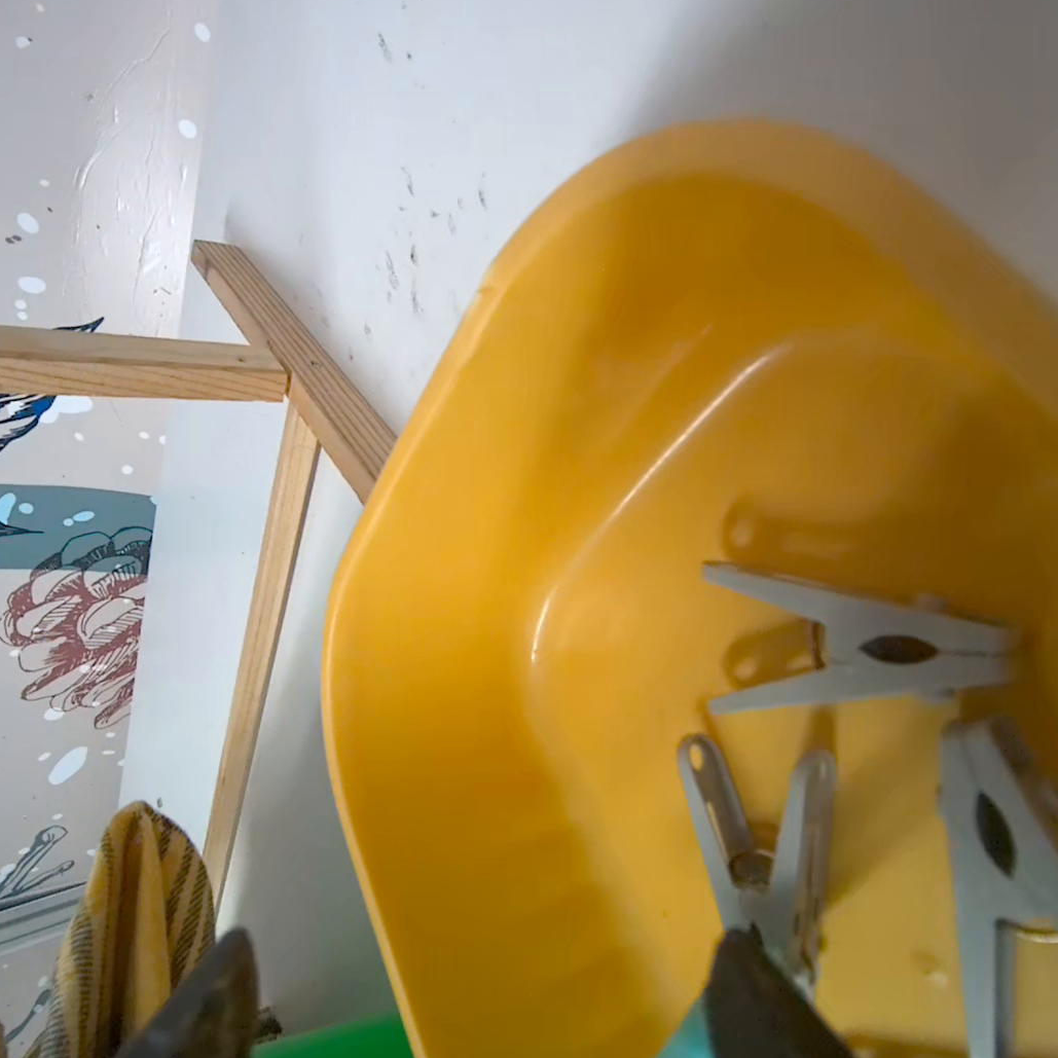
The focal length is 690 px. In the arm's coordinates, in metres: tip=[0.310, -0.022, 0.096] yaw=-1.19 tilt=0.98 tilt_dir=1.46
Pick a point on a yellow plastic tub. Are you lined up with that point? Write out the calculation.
Yellow plastic tub: at (448, 653)
Going straight down, the gripper lands at: (767, 829)
Offset right in the image ≈ -0.081 m
Offset up in the image ≈ 0.024 m
Image right, in the arm's axes = (cos(yaw), sin(yaw)) = (cos(-1.19), sin(-1.19)) = (0.372, -0.928)
Image up, in the arm's axes = (-sin(yaw), cos(yaw)) = (0.928, 0.372)
Move = offset right * image right + offset up * image up = -0.081 * (0.372, -0.928) + 0.024 * (0.928, 0.372) = (-0.008, 0.084) m
Goal = tip + move = (0.310, -0.022) + (-0.008, 0.084) = (0.302, 0.062) m
Length of the move = sqrt((-0.008)^2 + 0.084^2) = 0.084 m
Lined up (within 0.02 m)? 0.084 >= 0.02, so no
